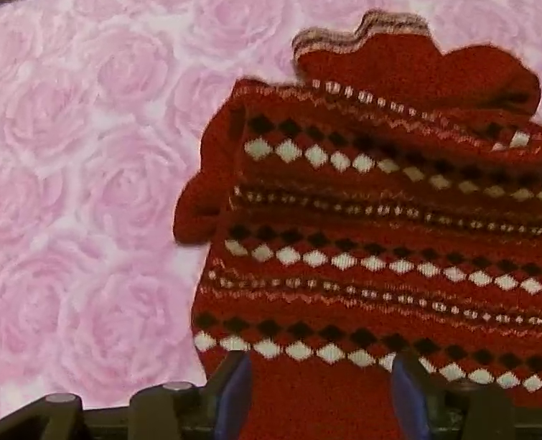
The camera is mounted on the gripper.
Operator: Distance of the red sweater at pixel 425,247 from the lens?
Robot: 17.2 inches.
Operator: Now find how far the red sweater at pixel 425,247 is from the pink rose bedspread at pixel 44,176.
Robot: 14.8 inches.
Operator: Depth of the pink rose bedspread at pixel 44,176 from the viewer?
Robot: 20.1 inches.
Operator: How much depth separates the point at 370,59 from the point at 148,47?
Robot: 3.0 inches.
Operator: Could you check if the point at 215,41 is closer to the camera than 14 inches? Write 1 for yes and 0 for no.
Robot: 0
